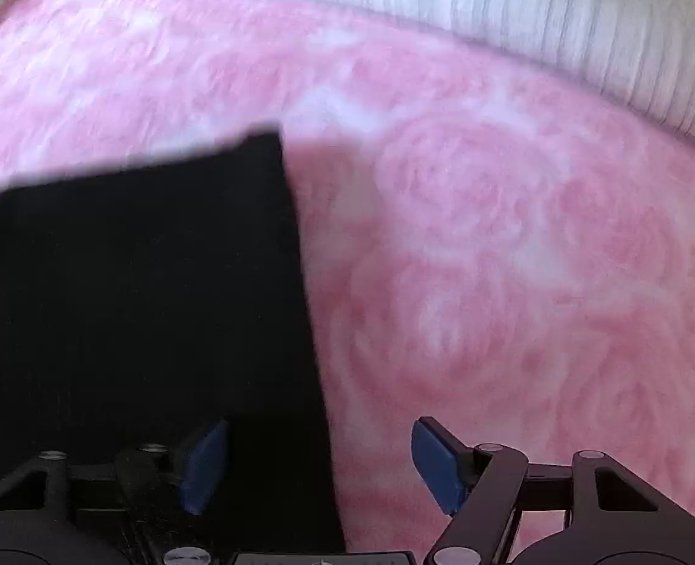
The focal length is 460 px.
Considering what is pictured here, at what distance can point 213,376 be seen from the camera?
183 mm

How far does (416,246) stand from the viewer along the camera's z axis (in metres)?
0.254

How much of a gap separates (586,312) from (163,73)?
399 millimetres

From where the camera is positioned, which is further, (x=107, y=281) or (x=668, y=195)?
(x=668, y=195)

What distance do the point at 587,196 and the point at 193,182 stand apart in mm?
254

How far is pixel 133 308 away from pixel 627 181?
339 mm

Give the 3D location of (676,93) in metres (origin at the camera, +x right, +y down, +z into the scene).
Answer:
(0.294, -0.176, 0.312)

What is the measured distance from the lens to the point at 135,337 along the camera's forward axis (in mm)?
190

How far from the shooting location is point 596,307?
0.230 metres

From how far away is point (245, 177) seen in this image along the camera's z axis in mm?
246

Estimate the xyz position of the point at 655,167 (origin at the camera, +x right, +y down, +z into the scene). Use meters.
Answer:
(0.256, -0.100, 0.315)

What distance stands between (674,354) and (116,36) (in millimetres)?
626

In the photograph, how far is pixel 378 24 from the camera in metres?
0.435

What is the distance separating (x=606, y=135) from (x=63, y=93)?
1.657 ft

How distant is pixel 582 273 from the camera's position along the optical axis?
24.4 centimetres

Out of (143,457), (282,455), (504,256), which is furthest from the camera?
(504,256)

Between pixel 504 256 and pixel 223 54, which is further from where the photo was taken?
pixel 223 54

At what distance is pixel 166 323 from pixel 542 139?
0.293 m

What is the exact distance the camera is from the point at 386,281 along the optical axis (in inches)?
9.39

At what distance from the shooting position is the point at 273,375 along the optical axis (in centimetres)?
18.5

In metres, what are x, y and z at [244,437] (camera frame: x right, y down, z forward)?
(-0.040, 0.060, 0.171)

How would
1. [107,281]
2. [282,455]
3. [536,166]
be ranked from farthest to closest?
[536,166] > [107,281] > [282,455]

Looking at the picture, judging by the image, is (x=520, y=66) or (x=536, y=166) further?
(x=520, y=66)
